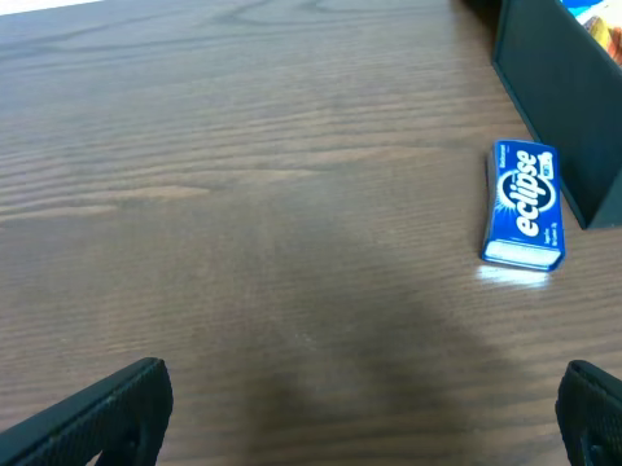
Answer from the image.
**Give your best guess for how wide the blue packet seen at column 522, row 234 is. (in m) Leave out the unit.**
0.037

